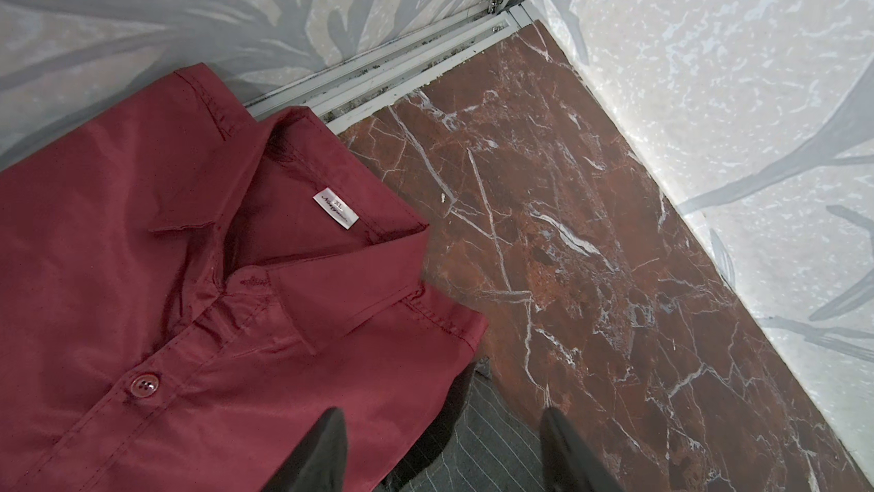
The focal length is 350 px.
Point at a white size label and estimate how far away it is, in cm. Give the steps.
Position in the image: (327, 199)
Edges: (320, 192), (352, 223)
Size in the image = sqrt((352 - 320)^2 + (223 - 192)^2) = 45 px
Actual size: about 3.2 cm
Distance = focal length * actual size / size in the image = 350 * 3.2 / 45 = 24.9 cm
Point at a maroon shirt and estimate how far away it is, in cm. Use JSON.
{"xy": [172, 308], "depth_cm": 19.6}
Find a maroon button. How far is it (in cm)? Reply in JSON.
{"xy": [144, 385], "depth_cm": 18.2}
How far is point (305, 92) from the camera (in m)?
0.344
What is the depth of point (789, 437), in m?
0.457
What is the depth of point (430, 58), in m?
0.376
